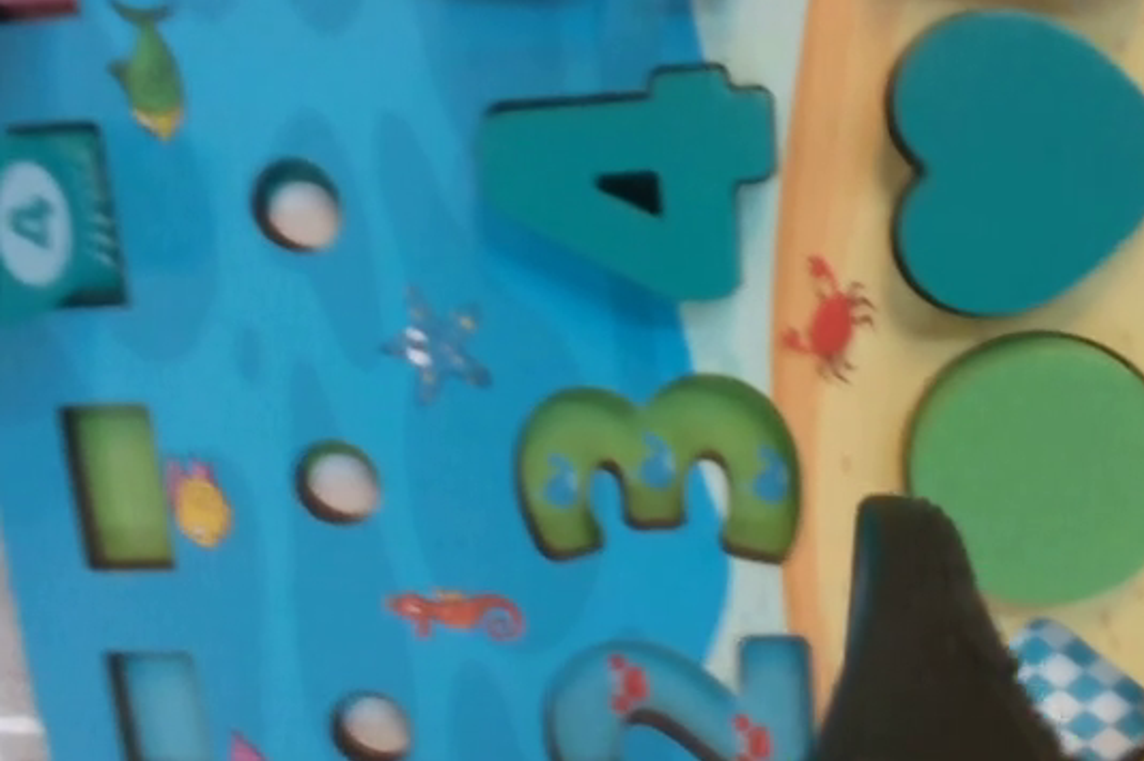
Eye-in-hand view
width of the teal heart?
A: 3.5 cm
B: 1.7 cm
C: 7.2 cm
A
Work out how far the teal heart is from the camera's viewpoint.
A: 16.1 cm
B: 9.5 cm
A
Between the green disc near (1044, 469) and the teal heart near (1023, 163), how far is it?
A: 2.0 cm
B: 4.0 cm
B
